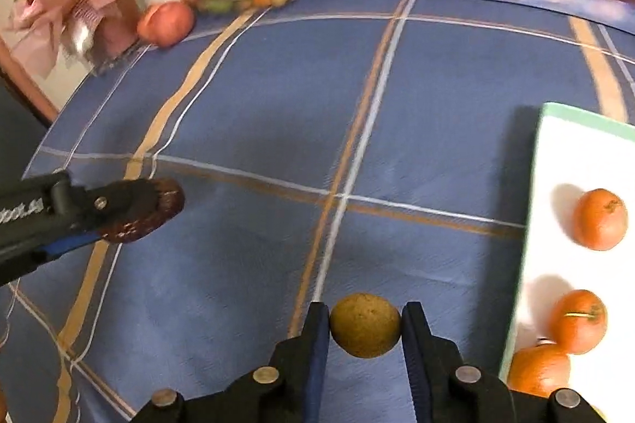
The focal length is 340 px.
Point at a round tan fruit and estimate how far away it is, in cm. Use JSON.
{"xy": [365, 325], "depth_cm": 11.1}
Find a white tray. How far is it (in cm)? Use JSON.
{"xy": [631, 157], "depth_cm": 19.4}
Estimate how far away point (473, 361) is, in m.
0.17
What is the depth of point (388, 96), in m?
0.26
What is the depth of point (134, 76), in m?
0.38
